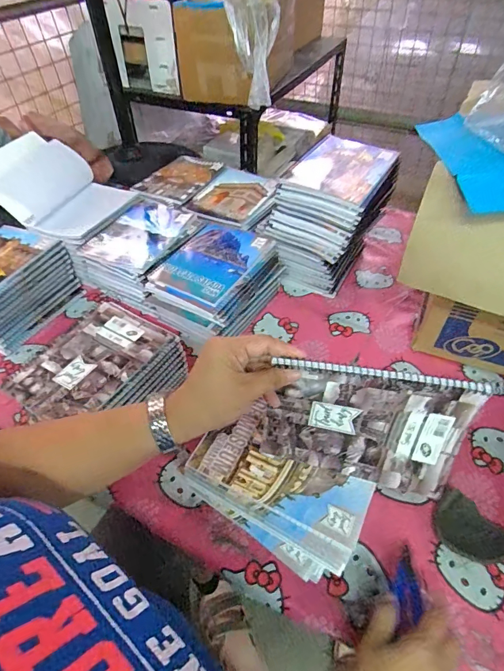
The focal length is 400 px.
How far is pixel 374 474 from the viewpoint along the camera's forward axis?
0.431 m

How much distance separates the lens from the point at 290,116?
161.7 centimetres

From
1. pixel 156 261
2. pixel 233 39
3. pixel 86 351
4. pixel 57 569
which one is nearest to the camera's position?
pixel 57 569

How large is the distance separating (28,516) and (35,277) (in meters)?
0.594

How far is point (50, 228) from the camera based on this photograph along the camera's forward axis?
794 millimetres

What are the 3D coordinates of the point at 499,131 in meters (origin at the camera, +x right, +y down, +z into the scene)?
(0.300, -0.247, 0.479)

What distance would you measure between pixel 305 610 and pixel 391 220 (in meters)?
0.840

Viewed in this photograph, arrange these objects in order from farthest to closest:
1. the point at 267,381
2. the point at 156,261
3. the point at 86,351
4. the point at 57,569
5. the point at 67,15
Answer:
the point at 67,15 > the point at 156,261 > the point at 86,351 > the point at 267,381 > the point at 57,569

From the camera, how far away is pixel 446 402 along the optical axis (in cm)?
37.1

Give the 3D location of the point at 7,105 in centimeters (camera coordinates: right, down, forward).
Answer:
(-62.5, -58.7, 101.0)

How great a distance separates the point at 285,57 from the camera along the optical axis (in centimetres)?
116.6

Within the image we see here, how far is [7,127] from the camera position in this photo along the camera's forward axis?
33.21 inches

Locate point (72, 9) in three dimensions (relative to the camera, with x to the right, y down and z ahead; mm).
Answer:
(-487, -887, 1075)

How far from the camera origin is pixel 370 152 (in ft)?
2.389

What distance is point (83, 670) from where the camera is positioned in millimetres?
195

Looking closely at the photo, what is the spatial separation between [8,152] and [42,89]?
1.342 ft

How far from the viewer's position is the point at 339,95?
1.711m

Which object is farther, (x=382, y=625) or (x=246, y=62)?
(x=246, y=62)

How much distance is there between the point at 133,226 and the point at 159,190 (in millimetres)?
151

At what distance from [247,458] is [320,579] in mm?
173

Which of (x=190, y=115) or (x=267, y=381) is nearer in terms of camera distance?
(x=267, y=381)

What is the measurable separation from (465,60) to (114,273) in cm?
158.9

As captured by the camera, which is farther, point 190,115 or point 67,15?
point 190,115
